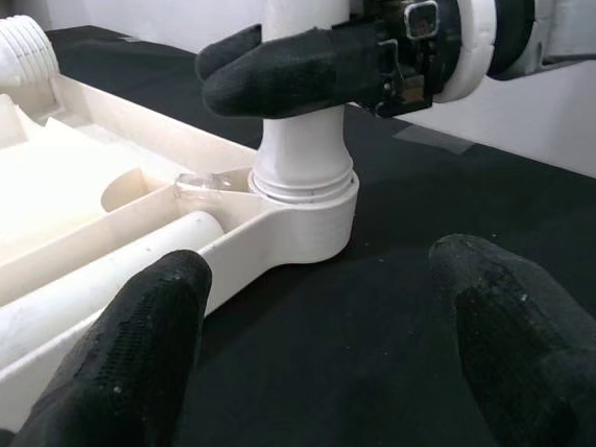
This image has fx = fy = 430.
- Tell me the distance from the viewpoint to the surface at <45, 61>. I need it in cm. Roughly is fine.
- It's 35 cm away.
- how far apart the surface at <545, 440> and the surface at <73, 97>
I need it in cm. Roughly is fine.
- Estimated: 42 cm.
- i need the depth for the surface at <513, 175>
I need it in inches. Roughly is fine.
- The surface at <513, 175> sits about 14 in away.
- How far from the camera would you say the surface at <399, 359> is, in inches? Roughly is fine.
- The surface at <399, 359> sits about 8 in away.
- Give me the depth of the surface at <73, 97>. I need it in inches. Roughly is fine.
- Depth: 15 in.
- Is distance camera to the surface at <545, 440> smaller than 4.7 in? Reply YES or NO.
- YES.
